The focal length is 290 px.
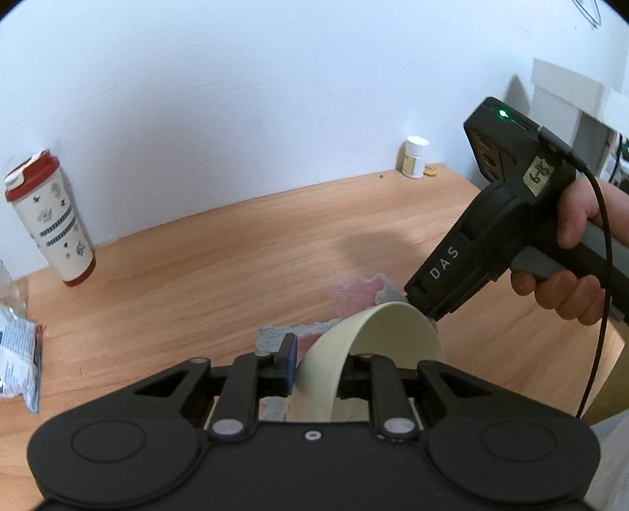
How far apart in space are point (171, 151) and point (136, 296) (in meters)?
0.196

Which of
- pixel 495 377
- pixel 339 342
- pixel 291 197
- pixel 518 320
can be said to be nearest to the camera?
pixel 339 342

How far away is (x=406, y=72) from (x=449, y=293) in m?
0.398

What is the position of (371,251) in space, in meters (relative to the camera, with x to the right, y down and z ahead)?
(0.073, -0.021, 0.368)

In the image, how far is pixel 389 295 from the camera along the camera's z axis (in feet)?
1.047

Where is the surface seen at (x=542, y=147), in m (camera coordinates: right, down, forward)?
(0.124, -0.066, 0.115)

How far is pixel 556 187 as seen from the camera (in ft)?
0.379

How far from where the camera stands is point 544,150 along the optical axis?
4.51 inches

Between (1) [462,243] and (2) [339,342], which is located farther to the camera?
(1) [462,243]

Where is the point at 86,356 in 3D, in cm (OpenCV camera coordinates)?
(-26.0, 10.1, 25.6)

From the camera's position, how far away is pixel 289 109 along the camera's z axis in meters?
0.370

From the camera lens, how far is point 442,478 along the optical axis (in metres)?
0.042

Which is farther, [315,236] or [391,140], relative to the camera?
[391,140]

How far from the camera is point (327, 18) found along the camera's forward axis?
0.288 meters

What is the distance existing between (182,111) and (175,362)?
300 millimetres

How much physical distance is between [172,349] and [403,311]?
235mm

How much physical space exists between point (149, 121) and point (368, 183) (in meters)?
0.350

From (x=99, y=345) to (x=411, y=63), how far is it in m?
0.582

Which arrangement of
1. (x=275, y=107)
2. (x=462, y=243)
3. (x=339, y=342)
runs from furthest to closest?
1. (x=275, y=107)
2. (x=462, y=243)
3. (x=339, y=342)

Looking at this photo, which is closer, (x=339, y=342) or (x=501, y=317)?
(x=339, y=342)

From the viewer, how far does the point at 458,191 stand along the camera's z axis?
0.466 meters

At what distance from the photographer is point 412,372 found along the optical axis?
0.094 meters

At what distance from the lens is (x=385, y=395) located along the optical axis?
71 millimetres
